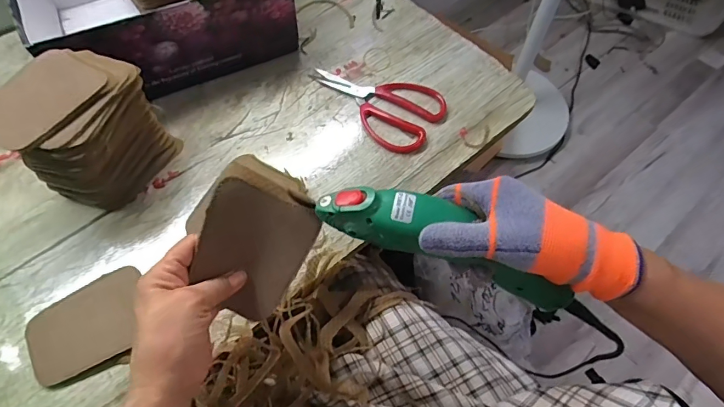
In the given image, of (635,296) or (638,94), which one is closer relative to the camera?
(635,296)

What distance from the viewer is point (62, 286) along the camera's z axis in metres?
0.457

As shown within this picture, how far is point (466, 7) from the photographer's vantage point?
5.101 feet

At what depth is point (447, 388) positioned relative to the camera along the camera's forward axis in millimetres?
450

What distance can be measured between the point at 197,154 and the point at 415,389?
37.7 cm

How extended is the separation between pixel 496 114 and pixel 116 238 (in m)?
0.486

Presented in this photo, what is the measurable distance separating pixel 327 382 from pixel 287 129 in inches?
12.23

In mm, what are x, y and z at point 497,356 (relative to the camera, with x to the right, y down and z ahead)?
(150, 169, 485)

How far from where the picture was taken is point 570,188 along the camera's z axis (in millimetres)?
1201

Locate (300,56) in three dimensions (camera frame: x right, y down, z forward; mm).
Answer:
(-90, -216, 645)

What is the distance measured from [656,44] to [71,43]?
1669 mm

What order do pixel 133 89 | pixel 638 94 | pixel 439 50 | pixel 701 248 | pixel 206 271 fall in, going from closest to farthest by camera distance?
pixel 206 271 → pixel 133 89 → pixel 439 50 → pixel 701 248 → pixel 638 94

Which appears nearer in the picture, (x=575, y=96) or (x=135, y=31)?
(x=135, y=31)

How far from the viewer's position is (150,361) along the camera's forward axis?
11.49 inches

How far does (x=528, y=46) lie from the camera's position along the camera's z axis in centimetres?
112.7

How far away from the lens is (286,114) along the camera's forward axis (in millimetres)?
585

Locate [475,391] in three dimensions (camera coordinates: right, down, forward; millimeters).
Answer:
(116, 191, 446)

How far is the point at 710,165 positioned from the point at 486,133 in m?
1.028

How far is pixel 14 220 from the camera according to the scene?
0.503 meters

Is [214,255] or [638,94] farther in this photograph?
[638,94]

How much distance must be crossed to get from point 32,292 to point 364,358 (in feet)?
1.155

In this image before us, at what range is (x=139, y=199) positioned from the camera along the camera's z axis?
0.513 meters

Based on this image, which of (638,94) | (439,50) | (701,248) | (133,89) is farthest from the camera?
(638,94)
